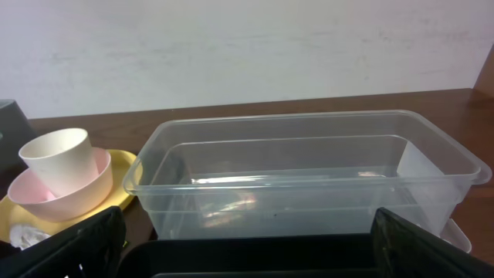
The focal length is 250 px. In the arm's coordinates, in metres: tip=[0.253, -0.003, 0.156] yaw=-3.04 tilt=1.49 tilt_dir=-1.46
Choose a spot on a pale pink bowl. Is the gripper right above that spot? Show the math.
Pale pink bowl: at (28, 193)
Going straight down, the gripper lands: below the picture
Offset right in the picture ≈ -0.290 m
Offset up in the picture ≈ 0.173 m
Picture right, in the arm's axes = (cos(yaw), sin(yaw)) = (cos(-3.04), sin(-3.04)) = (-0.995, -0.101)
Picture up, in the arm's axes = (-sin(yaw), cos(yaw)) = (0.101, -0.995)
Move = offset right · picture right + offset up · picture up = -0.290 · (-0.995, -0.101) + 0.173 · (0.101, -0.995) = (0.306, -0.143) m
New position = tip + move = (0.253, -0.003) + (0.306, -0.143) = (0.559, -0.146) m
Length of the move = √(0.306² + (-0.143)²) = 0.338 m
Lined up (within 0.02 m)? 0.338 ≥ 0.02, so no
